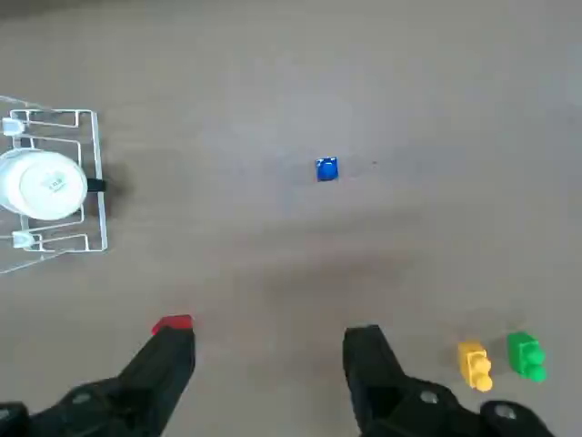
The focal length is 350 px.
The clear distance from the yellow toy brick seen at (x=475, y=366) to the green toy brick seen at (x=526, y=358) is 4.9 centimetres.
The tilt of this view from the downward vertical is 7°.
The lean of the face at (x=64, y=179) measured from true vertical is 53°.
